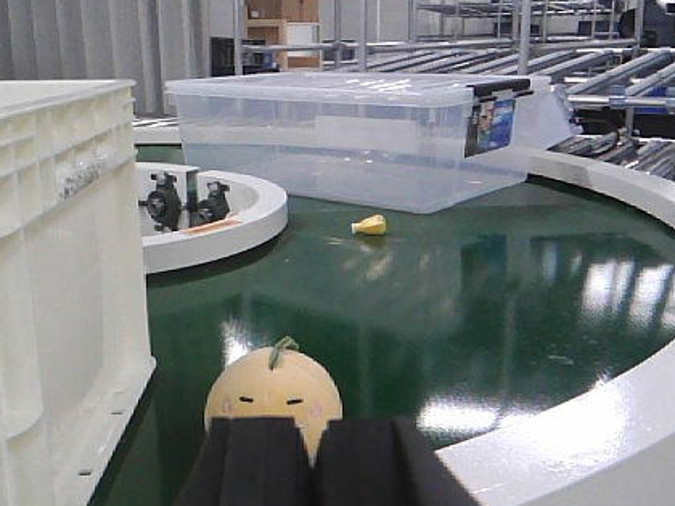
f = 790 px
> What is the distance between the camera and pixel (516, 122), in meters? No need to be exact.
Depth: 1.14 m.
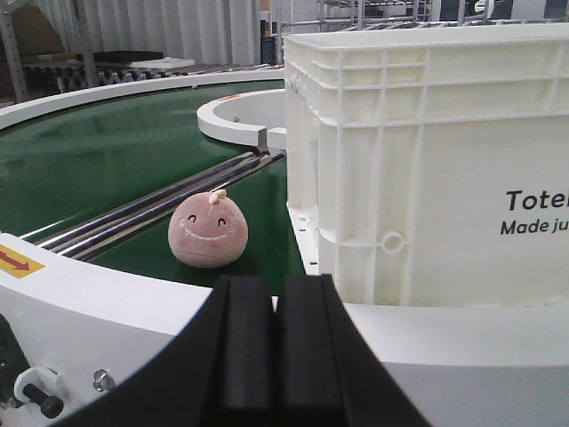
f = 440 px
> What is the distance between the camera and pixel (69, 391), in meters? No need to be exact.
Depth: 0.38 m.
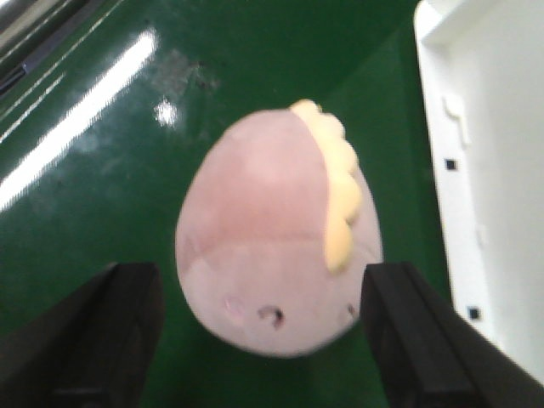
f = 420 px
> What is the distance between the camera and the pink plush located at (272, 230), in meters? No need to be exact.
Depth: 0.14 m.
